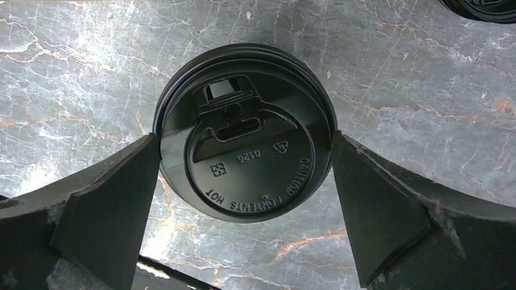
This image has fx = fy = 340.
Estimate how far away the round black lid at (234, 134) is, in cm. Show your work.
Real size ≈ 7.8 cm
Edges: (160, 148), (335, 117)
Size in pixels = √((335 - 160)² + (148 - 117)²) = 178 px
Depth = focal length × real size / size in pixels = 340 × 7.8 / 178 = 14.9 cm
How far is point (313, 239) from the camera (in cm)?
29.7
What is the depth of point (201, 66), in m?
0.141
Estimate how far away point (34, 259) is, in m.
0.063
